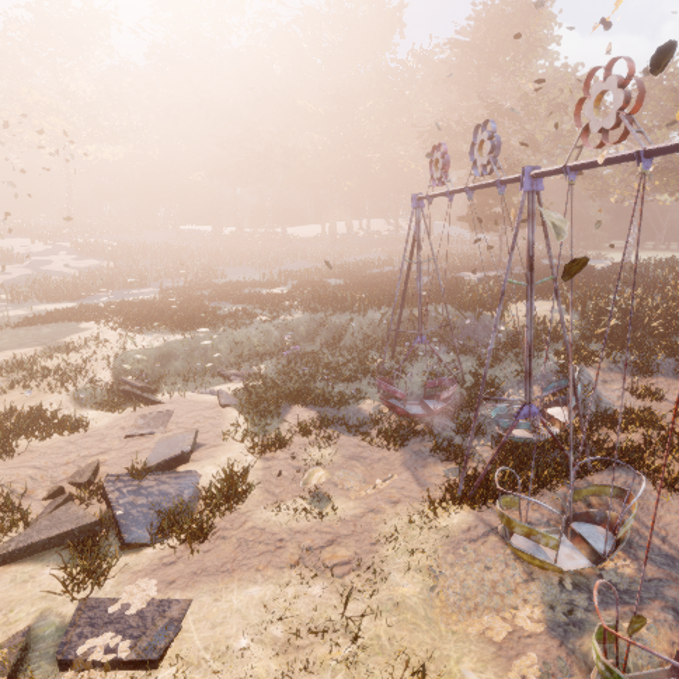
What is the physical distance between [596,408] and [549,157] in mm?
44856

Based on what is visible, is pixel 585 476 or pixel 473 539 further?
pixel 585 476

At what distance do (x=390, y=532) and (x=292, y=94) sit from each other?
2256 inches

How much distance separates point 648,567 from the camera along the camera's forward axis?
23.5 ft

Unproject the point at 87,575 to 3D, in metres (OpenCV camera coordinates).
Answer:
(-3.82, 3.59, 7.64)

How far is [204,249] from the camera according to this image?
184 feet

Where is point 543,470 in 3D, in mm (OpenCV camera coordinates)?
(4252, 2684, 9202)

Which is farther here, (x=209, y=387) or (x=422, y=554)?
(x=209, y=387)

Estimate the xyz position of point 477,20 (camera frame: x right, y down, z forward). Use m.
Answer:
(14.17, -32.71, 42.22)

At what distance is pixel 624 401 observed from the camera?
12907 mm

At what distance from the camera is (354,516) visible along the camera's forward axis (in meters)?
8.72

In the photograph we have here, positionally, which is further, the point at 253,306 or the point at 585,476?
the point at 253,306

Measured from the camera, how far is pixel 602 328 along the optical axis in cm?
1684

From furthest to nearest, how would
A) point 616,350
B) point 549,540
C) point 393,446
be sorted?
point 616,350
point 393,446
point 549,540

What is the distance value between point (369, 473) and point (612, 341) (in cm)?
1141

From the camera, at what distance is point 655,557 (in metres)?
7.27

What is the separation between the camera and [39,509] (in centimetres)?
991

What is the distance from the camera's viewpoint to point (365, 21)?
60.4m

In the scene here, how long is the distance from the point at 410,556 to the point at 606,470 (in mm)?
4900

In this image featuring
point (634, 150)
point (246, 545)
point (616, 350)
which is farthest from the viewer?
point (616, 350)

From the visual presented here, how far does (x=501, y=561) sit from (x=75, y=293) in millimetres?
33787

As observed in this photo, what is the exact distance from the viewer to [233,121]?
183 ft

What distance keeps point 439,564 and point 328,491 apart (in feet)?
10.2
